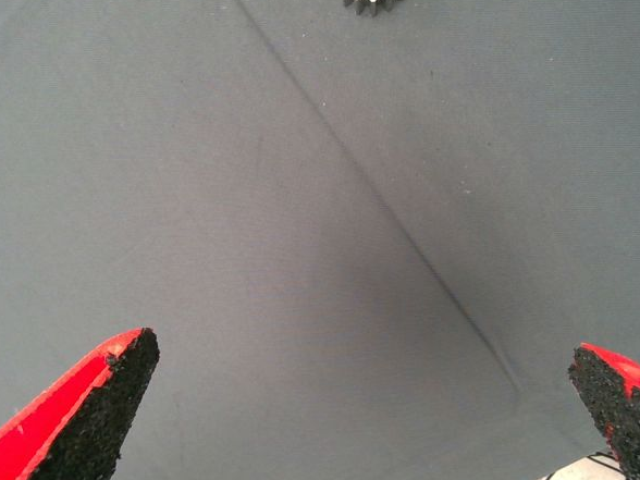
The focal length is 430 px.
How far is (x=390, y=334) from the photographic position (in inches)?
10.49

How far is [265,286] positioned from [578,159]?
19.8 cm

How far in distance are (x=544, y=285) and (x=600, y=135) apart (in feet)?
0.293

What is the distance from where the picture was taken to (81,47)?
255 millimetres

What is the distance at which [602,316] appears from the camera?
9.76 inches

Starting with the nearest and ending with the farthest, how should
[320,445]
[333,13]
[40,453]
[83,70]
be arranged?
[40,453] < [333,13] < [83,70] < [320,445]

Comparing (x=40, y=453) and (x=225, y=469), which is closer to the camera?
(x=40, y=453)

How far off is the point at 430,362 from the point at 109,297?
0.714 ft

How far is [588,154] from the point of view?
23.2cm

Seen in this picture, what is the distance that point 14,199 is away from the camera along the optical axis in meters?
0.281

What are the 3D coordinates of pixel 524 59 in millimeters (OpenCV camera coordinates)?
(110, -98, 228)

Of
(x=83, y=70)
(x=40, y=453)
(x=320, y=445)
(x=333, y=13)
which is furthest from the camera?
(x=320, y=445)

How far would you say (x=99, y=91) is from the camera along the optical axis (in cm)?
25.9

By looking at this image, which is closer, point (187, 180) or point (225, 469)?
point (187, 180)

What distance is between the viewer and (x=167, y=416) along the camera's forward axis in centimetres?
30.0

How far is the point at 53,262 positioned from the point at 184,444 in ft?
0.515

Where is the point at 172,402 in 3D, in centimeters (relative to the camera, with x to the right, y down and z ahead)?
(-10.4, 11.5, 29.7)

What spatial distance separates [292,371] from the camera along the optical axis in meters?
0.280

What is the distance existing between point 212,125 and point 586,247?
23.1 centimetres

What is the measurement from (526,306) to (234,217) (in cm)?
18.6

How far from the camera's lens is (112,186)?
27.0 centimetres

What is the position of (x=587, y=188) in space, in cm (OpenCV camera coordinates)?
(15.1, -2.9, 23.6)

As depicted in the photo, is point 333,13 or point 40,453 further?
point 333,13
